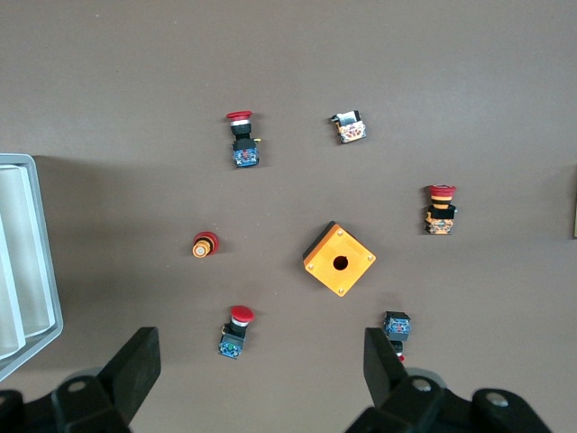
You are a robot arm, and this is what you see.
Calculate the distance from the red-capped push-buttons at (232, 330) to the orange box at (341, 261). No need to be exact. Approximately 208 millimetres.
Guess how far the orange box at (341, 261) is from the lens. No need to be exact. Approximately 510 millimetres.
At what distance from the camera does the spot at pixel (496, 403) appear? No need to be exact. Approximately 95 millimetres.
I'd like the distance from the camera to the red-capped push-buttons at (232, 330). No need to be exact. Approximately 555 millimetres.
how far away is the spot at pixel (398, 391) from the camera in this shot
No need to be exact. Approximately 104 millimetres.
